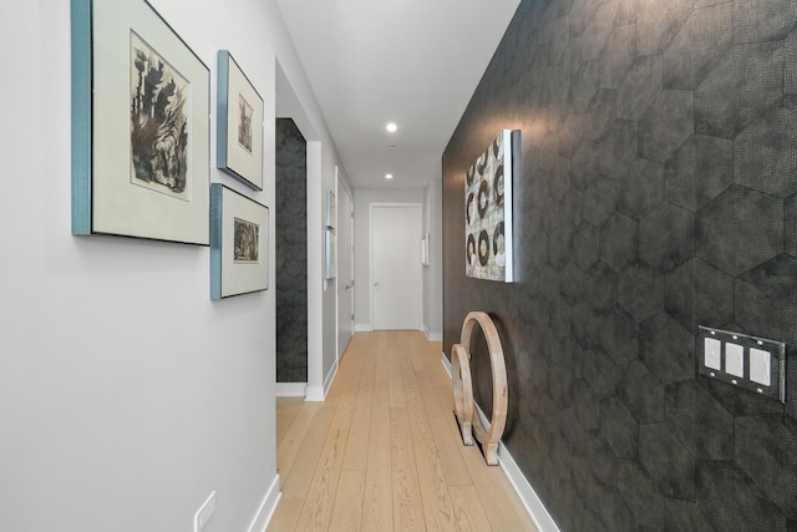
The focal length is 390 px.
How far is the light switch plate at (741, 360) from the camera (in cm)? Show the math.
Endpoints: (696, 355), (786, 373)
Physical size ≈ 18.1 cm
Apparent size = √((786 − 696)² + (373 − 355)²) = 92 px
Distance from the camera = focal length × physical size ÷ apparent size = 390 × 18.1 ÷ 92 = 76.7 cm
